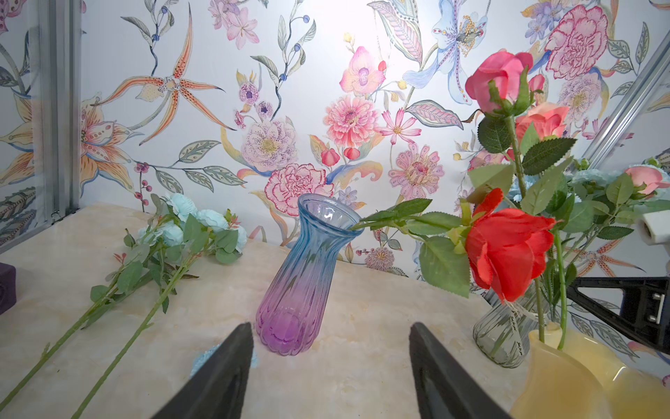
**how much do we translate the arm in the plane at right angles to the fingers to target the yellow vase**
20.9cm to the right, 12.7cm down.

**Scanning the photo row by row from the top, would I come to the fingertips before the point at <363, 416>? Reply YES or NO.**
YES.

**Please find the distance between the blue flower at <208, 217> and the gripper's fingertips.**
Approx. 41.1cm.

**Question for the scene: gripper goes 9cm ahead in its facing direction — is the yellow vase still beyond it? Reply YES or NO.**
NO.

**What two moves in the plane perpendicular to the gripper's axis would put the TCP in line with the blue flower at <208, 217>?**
22.9cm to the left, 12.9cm down.

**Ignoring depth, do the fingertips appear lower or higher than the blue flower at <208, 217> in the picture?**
Lower.

